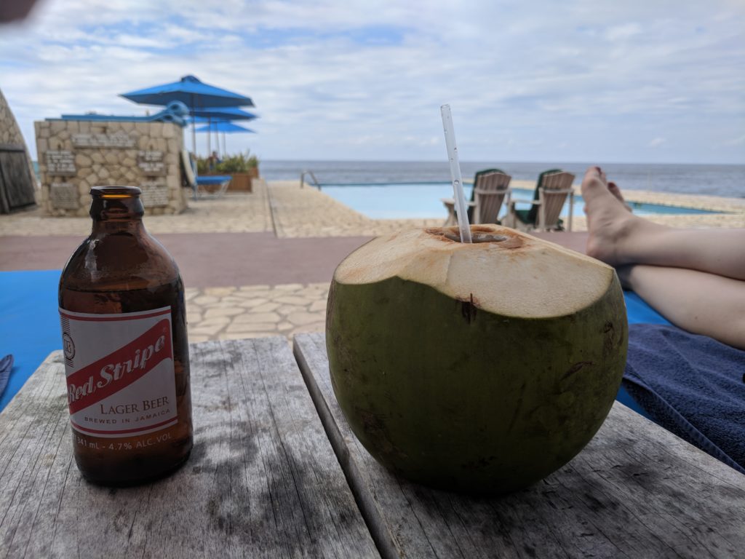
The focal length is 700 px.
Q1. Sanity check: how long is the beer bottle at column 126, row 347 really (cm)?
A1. Roughly 18.2 cm at its longest.

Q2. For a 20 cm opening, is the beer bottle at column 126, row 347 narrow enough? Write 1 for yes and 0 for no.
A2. 1

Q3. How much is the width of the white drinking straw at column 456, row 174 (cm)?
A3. That'd be about 0.6 cm.

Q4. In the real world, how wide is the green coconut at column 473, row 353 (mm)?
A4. I'd put it at 169 mm.

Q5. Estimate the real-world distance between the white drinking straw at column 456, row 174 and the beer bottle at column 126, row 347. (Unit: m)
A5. Straight line: 0.228 m.

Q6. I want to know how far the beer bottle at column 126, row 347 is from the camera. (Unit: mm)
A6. Maybe 418 mm.

